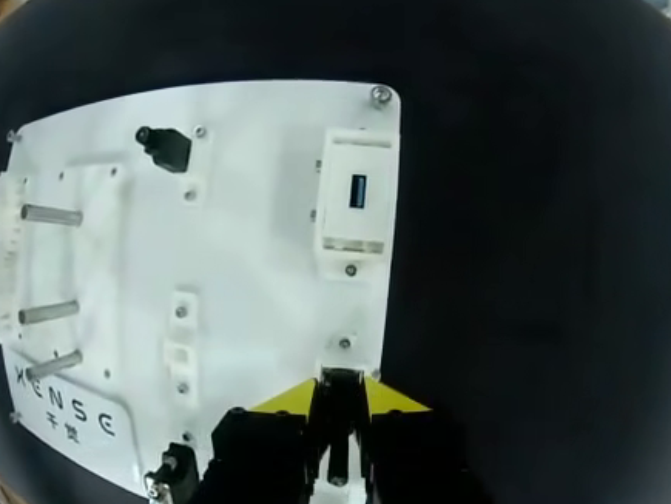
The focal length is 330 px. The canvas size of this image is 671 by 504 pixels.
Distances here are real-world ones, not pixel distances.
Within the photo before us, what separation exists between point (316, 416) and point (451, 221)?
99 millimetres

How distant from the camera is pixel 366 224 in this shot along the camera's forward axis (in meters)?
0.12

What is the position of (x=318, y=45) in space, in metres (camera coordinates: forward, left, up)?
(0.144, 0.010, 0.107)

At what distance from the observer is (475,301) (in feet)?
0.45

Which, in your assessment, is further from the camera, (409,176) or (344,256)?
(409,176)

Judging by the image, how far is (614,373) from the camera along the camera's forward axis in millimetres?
129

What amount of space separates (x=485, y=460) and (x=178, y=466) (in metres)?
0.16

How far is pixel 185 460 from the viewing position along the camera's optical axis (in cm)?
12.4

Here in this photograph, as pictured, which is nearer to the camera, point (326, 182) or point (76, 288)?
point (326, 182)

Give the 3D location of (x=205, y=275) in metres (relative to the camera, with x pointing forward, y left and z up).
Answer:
(0.140, 0.059, -0.010)

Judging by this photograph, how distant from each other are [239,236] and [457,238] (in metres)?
0.10

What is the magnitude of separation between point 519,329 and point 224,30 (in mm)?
225

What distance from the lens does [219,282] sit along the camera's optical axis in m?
0.14

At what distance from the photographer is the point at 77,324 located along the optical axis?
0.14 meters

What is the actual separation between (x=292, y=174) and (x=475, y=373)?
0.12m

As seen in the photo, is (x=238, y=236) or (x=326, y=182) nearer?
(x=326, y=182)

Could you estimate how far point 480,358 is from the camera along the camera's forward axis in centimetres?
13.6

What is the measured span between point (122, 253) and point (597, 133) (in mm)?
268

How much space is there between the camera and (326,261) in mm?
134

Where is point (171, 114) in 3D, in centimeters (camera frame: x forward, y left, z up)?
(14.4, 8.6, 7.2)

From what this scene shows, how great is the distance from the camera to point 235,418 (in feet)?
0.24
